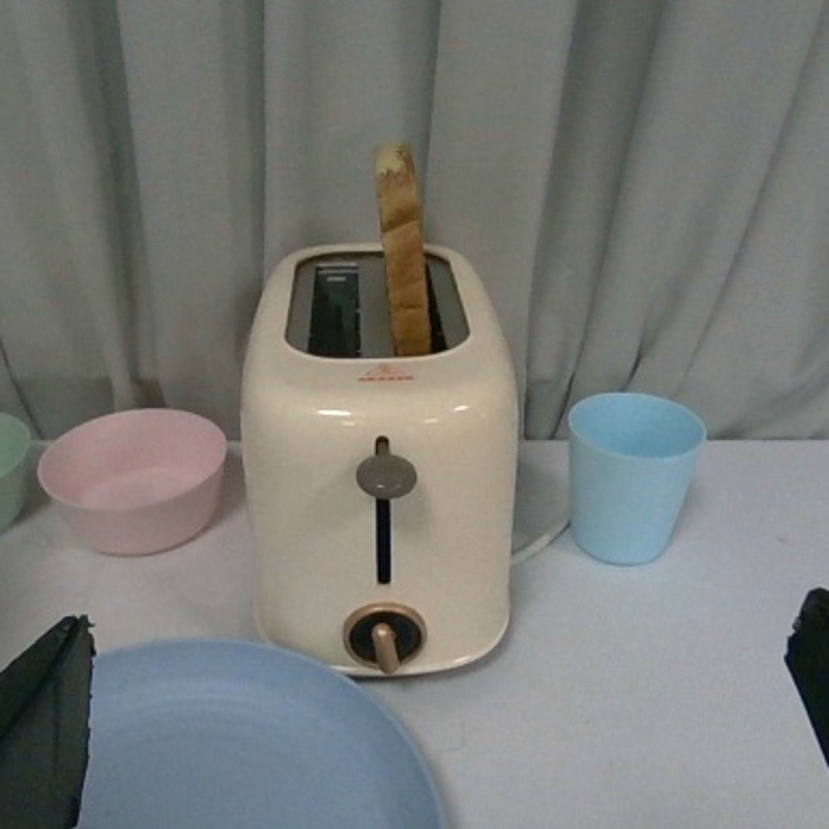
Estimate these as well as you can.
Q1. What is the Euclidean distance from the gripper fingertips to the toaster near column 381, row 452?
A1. Estimated at 256 mm.

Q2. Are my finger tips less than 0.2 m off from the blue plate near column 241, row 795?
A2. No

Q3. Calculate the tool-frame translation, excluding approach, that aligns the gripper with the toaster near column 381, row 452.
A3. Shift 9 mm right and 117 mm down.

